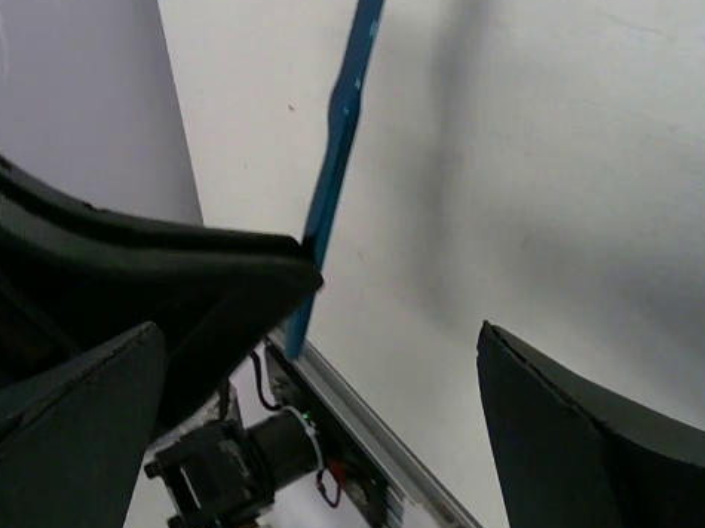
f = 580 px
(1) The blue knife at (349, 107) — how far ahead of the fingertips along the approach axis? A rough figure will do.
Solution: Estimated 93 millimetres.
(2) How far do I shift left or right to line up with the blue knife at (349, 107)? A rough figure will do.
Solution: Just about 7 millimetres to the right.
